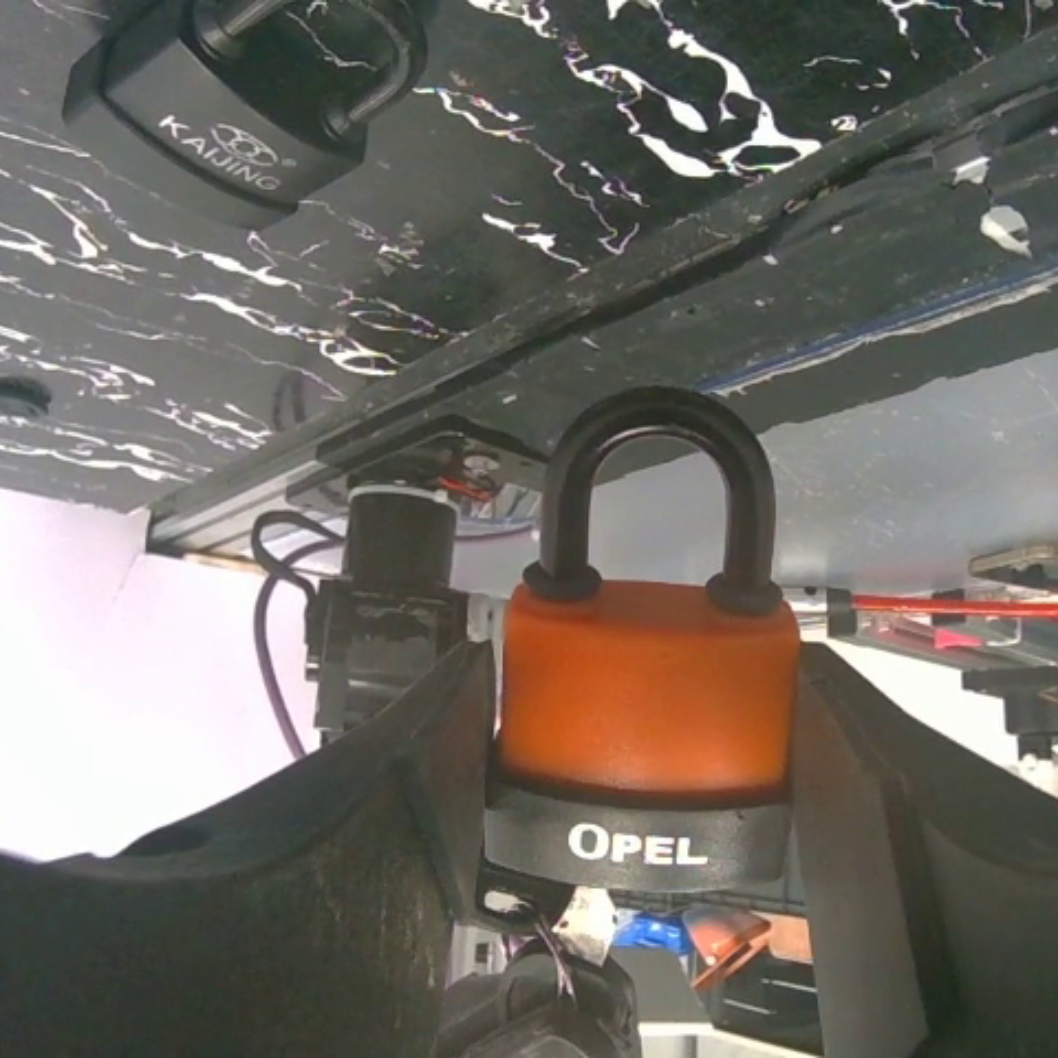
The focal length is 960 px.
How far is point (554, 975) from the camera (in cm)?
16.0
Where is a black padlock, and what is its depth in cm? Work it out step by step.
Location: (232, 144)
Edge pixels: (62, 114), (373, 114)
Apparent span = 373 - 62 = 311 px
Actual span: about 7.3 cm
Depth = focal length * actual span / apparent span = 960 * 7.3 / 311 = 22.5 cm
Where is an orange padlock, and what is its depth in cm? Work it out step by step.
Location: (646, 666)
Edge pixels: (631, 887), (676, 391)
Apparent span = sqrt((676 - 631)^2 + (887 - 391)^2) = 498 px
Actual span: about 7.1 cm
Depth = focal length * actual span / apparent span = 960 * 7.1 / 498 = 13.7 cm
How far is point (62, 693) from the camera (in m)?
0.70
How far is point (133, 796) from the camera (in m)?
0.72
